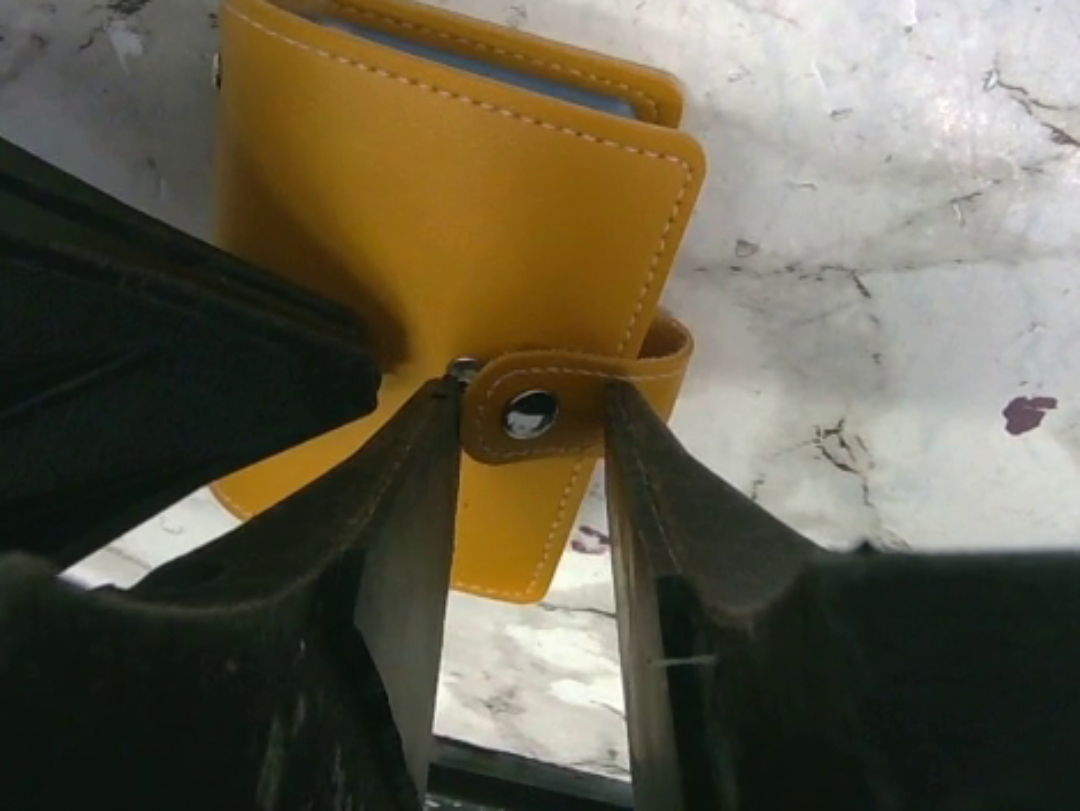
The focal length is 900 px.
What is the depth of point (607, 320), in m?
0.142
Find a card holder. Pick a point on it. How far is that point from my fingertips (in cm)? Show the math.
Where the fingertips would meet: pixel (534, 405), depth ~ 14.9 cm
Card holder: pixel (474, 182), depth ~ 13.2 cm
Ahead = object depth - fingertip depth = 13.2 - 14.9 = -1.7 cm
Right of the fingertips ~ -0.8 cm
Down from the fingertips ~ -3.5 cm
Distance = sqrt(ahead**2 + right**2 + down**2) = sqrt((-1.7)**2 + (-0.8)**2 + (-3.5)**2) = 4.0 cm
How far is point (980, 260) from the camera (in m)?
0.149
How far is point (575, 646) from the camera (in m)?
0.214
